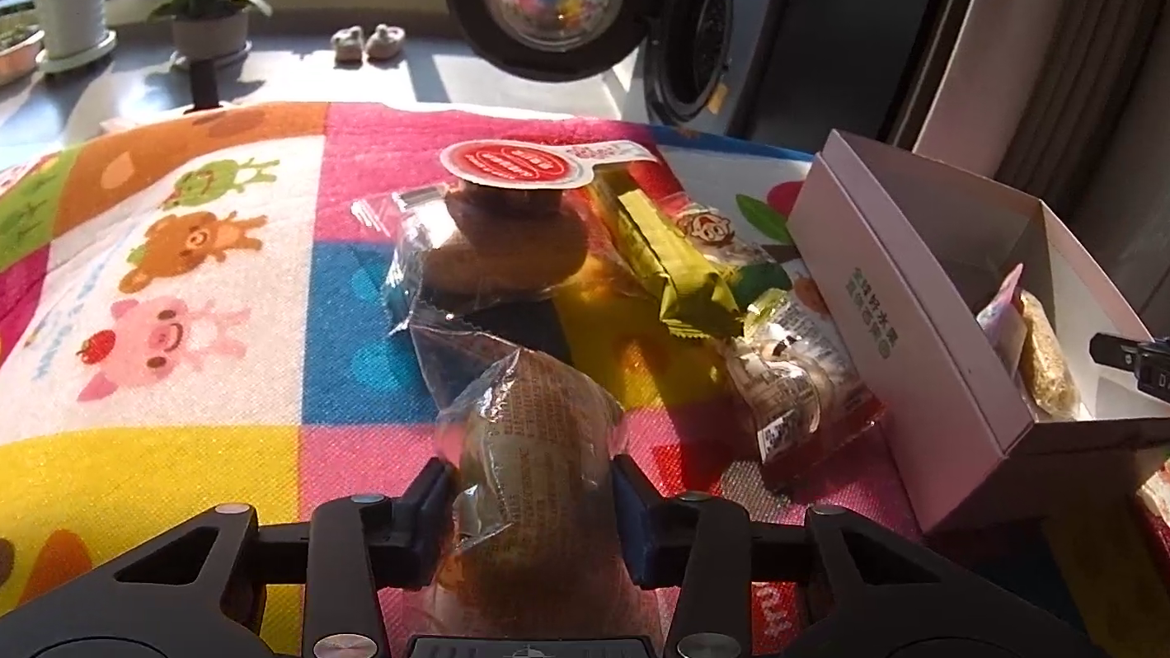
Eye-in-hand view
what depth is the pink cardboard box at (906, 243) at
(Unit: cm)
From the viewpoint of this photo, the pink cardboard box at (906, 243) is 22.1cm away.
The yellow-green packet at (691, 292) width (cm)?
Side to side, the width of the yellow-green packet at (691, 292) is about 2.4cm.
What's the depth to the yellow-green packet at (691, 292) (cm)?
From where the picture was taken, the yellow-green packet at (691, 292) is about 21.3cm away.
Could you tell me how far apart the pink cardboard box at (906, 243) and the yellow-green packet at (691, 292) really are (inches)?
The actual distance between the pink cardboard box at (906, 243) and the yellow-green packet at (691, 292) is close to 4.0in.
